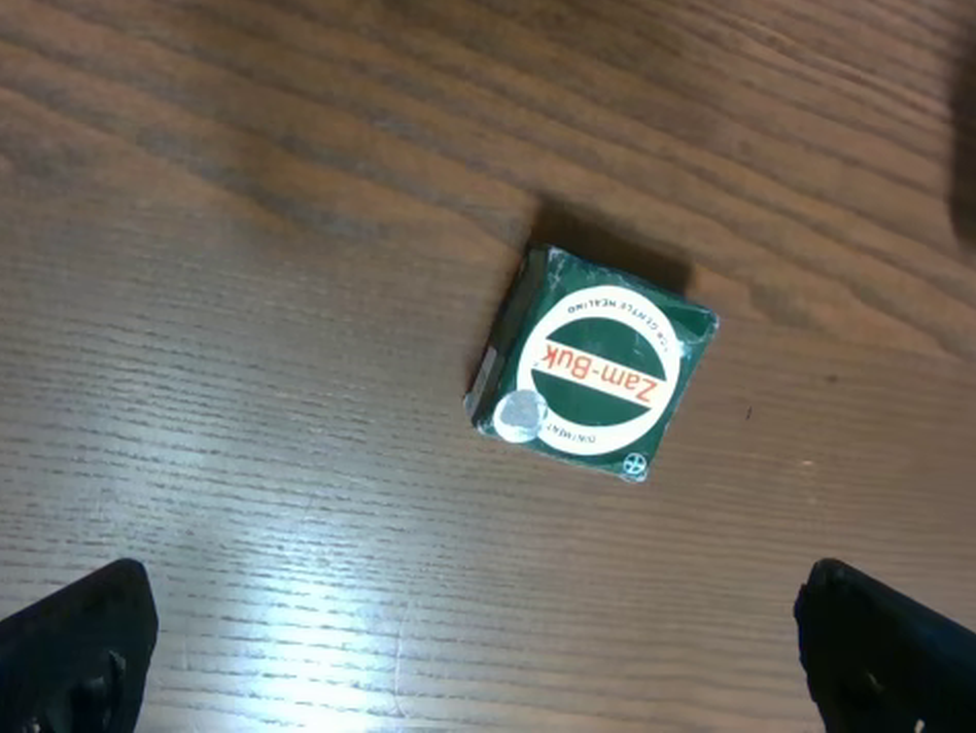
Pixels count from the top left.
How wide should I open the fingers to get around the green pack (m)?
0.065 meters
